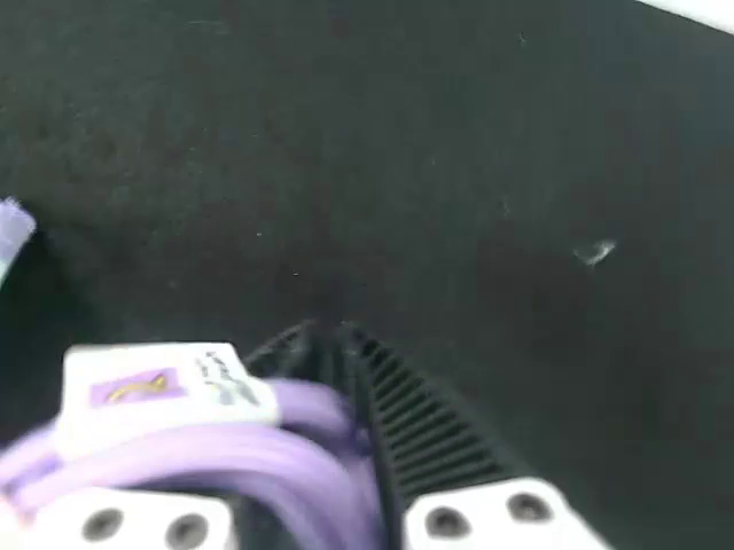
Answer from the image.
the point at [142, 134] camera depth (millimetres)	264
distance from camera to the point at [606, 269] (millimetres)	293
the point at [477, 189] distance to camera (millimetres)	288
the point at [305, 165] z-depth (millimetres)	275
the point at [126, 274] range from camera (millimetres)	253
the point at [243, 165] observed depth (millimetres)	270
